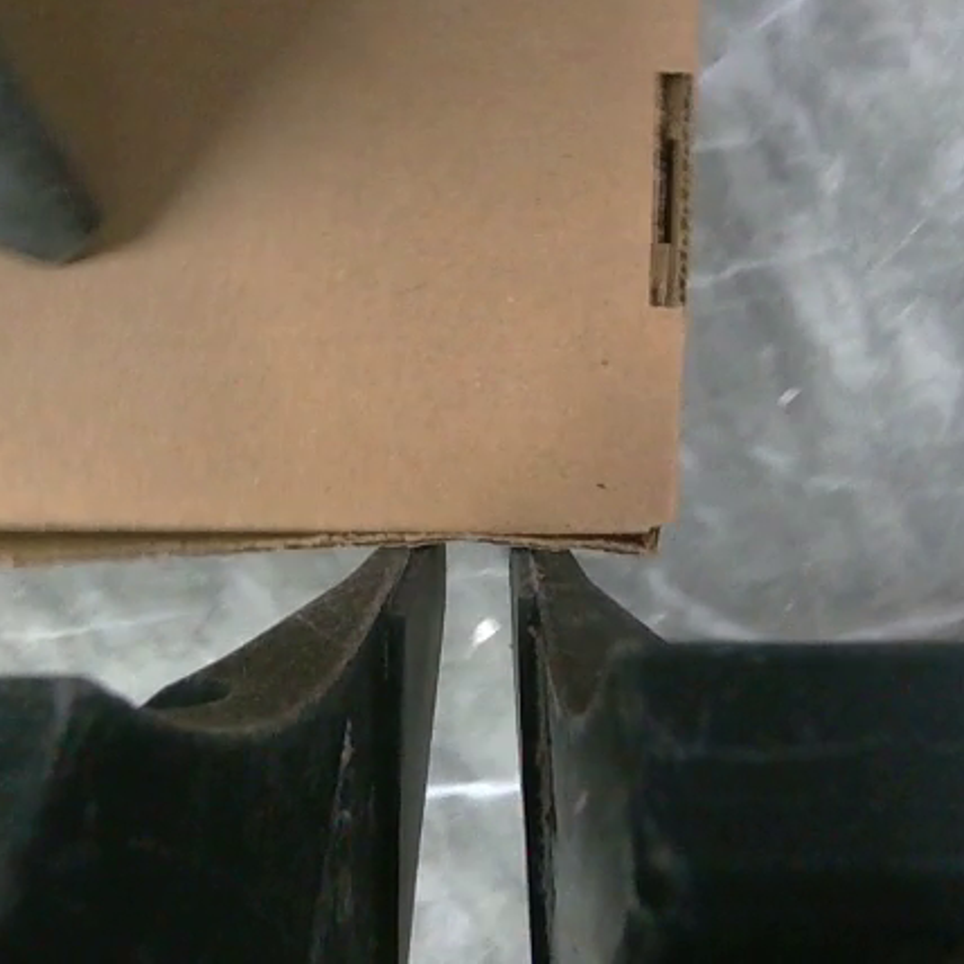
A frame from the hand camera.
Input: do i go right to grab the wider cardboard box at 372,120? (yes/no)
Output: no
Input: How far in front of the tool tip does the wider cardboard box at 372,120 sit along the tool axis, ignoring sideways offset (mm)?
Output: 19 millimeters
